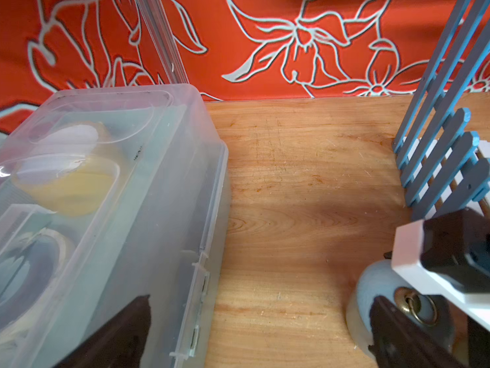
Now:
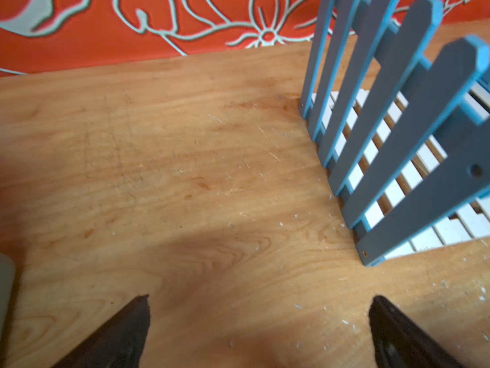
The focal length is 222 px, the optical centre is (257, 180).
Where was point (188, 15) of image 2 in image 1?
[322, 74]
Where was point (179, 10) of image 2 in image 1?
[318, 71]
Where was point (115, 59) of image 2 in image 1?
[270, 96]
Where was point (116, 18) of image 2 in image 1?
[279, 74]
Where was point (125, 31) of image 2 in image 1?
[282, 81]
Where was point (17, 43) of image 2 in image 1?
[226, 85]
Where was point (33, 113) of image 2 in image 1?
[230, 124]
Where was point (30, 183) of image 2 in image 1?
[231, 160]
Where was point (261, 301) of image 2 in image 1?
[347, 247]
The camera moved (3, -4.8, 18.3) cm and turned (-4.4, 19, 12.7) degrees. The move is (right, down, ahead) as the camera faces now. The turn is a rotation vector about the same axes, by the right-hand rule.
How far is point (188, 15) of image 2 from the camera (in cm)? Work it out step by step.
Same point in image 1: (322, 74)
Lens distortion: small, but non-square pixels can throw off triangulation
Depth ≈ 35.2 cm
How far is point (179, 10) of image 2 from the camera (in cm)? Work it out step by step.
Same point in image 1: (318, 71)
Lens distortion: small, but non-square pixels can throw off triangulation
Depth ≈ 34.4 cm
